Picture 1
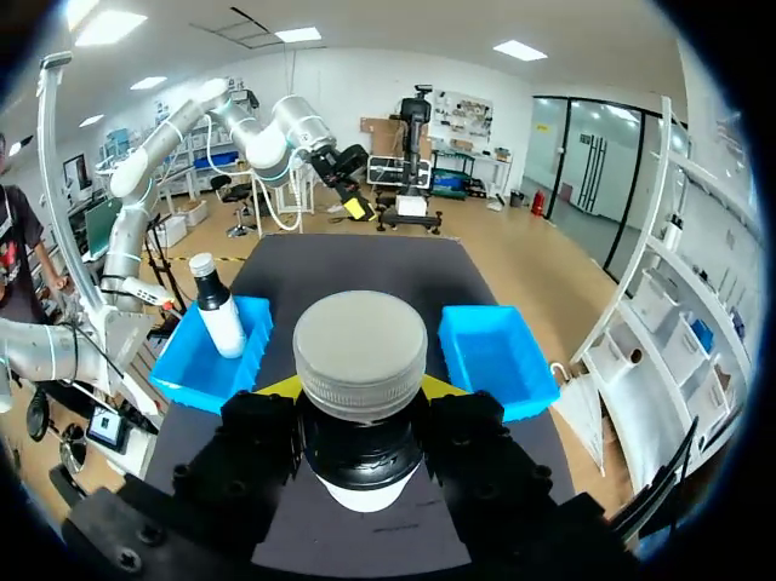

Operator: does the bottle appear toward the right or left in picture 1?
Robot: Left
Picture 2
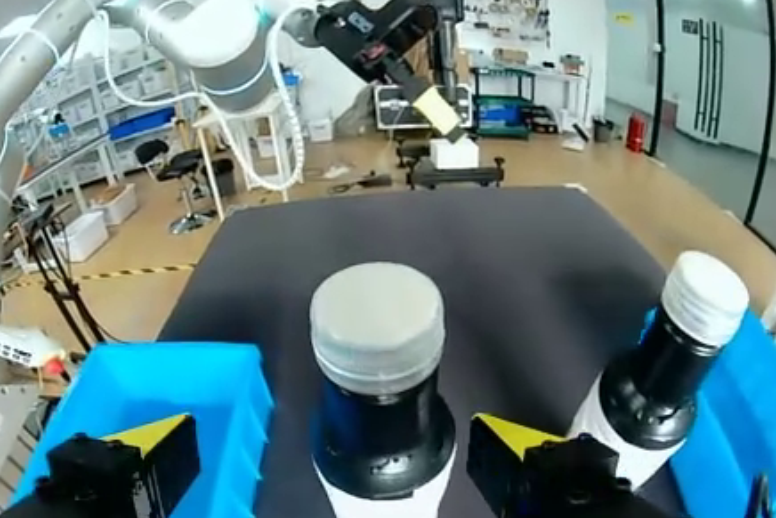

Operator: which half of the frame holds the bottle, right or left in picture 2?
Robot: Right
